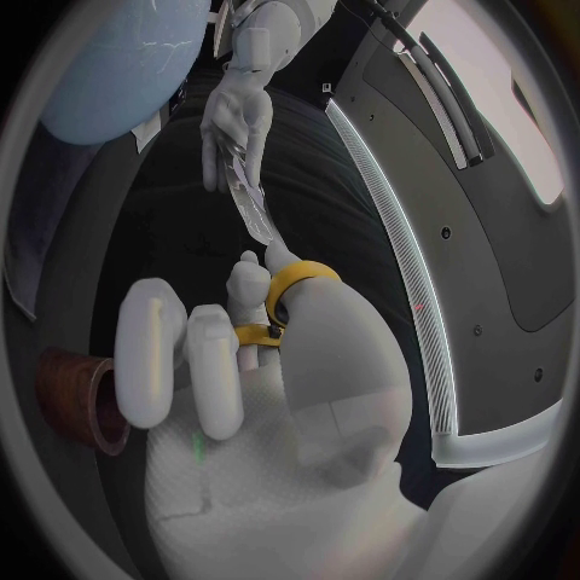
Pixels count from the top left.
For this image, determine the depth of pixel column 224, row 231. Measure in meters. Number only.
0.648
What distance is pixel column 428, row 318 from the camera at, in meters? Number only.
1.027
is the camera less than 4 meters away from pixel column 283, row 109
Yes.
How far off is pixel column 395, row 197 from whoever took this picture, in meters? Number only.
1.305
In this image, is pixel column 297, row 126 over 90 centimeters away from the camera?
Yes.
